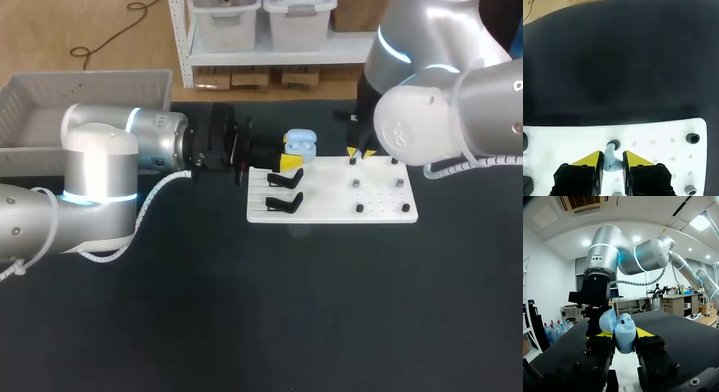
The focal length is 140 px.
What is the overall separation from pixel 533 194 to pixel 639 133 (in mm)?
171

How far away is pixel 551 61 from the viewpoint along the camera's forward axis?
17.6 cm

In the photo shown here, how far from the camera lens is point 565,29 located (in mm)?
183

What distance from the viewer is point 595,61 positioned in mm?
167

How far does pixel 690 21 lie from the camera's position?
163 millimetres

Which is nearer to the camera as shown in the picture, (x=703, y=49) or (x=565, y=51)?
(x=703, y=49)

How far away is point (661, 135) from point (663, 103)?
34 millimetres

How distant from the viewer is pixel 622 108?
0.501 ft

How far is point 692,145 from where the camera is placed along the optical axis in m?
0.131

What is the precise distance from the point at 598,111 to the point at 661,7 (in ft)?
0.560

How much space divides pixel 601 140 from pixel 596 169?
0.194 feet

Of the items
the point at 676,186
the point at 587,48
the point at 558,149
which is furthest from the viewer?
the point at 587,48

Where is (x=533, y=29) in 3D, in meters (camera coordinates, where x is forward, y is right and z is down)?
(0.195, -0.152, -0.120)

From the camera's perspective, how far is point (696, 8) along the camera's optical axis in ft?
0.545

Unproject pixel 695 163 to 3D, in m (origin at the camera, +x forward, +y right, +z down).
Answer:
(0.126, 0.080, 0.070)

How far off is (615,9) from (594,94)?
0.129 metres

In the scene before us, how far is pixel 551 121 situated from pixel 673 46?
0.174 metres

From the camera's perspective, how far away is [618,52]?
165 mm

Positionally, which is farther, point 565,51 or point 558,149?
point 565,51

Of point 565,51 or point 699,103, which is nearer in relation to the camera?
point 699,103

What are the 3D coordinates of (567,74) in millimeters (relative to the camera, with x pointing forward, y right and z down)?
(168, -66, -30)

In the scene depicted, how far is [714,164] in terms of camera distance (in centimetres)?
12.8

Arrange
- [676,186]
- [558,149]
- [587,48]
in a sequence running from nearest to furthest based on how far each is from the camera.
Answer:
1. [676,186]
2. [558,149]
3. [587,48]
